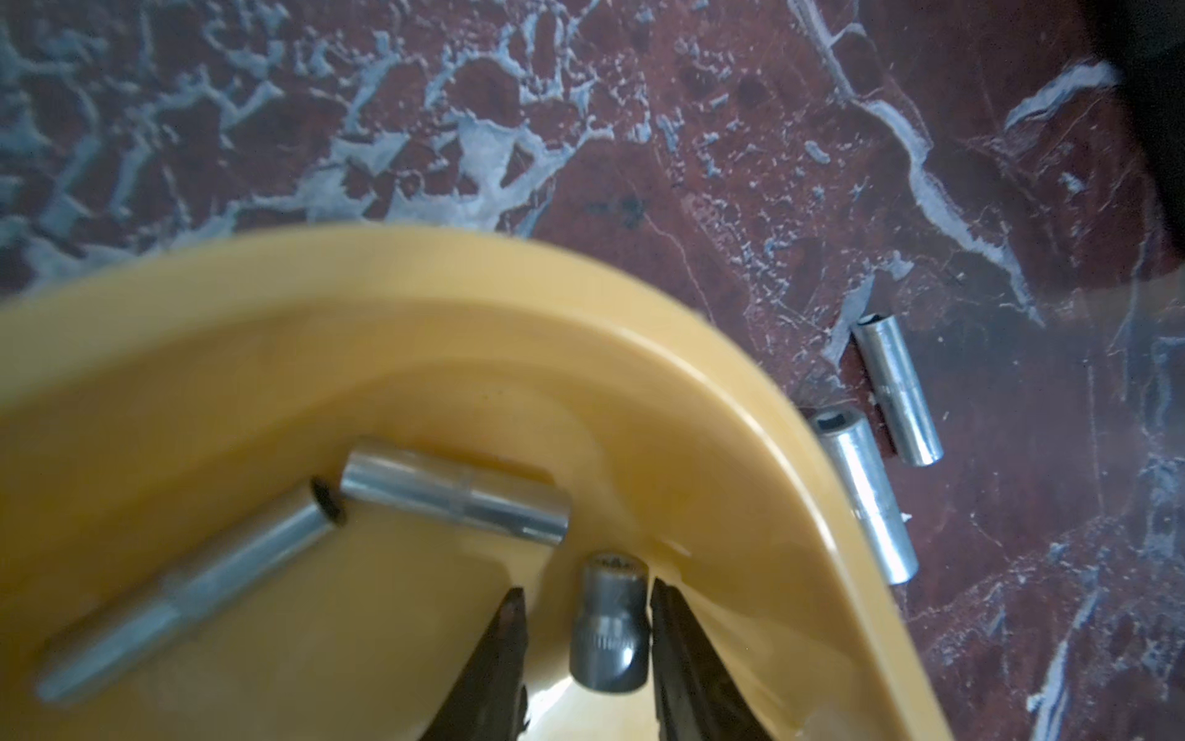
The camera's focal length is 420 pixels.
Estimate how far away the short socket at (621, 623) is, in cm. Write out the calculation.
Physical size ≈ 1.6 cm
Endpoints: (573, 622), (649, 624)
Size in pixels = sqrt((649 - 573)^2 + (624 - 622)^2) = 76 px
Depth = focal length * physical size / size in pixels = 420 * 1.6 / 76 = 8.8 cm
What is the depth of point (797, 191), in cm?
12.9
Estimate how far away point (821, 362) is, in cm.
13.1
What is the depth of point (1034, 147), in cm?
16.5
